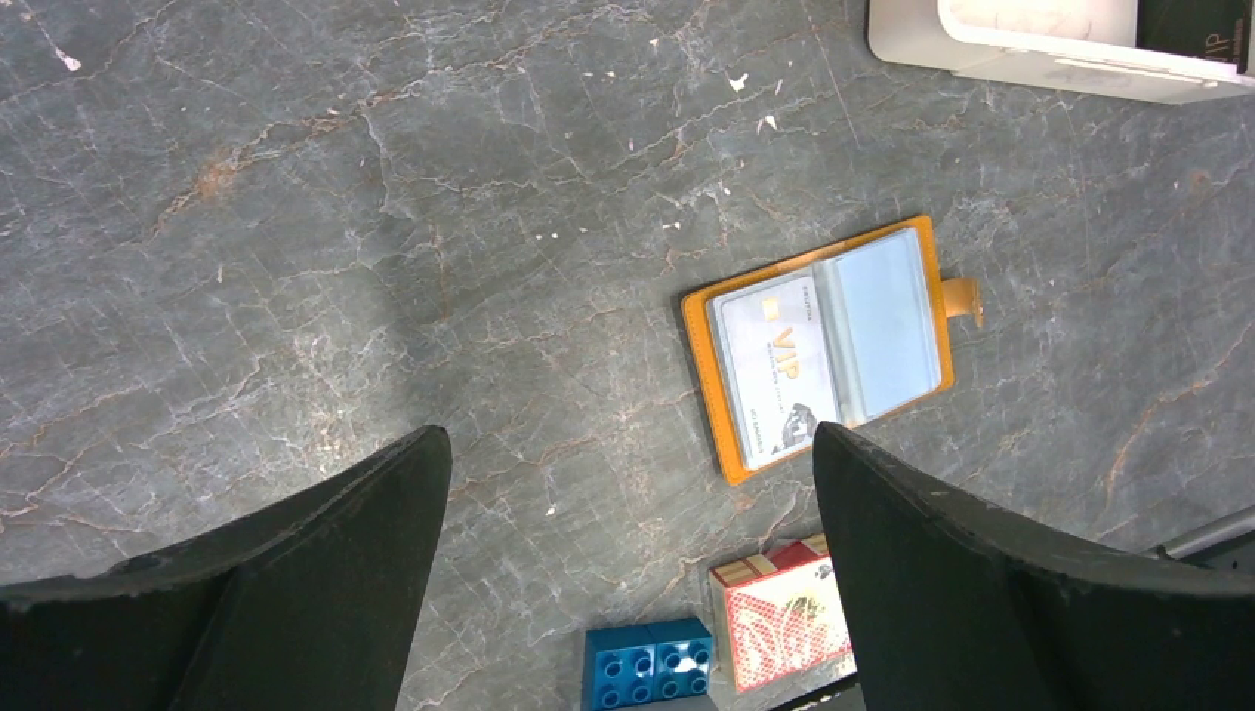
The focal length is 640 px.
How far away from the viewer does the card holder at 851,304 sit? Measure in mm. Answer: 340 millimeters
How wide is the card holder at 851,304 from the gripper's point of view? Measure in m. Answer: 0.099 meters
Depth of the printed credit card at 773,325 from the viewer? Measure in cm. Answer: 32.4 centimeters
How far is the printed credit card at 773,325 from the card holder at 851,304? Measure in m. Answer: 0.050 meters
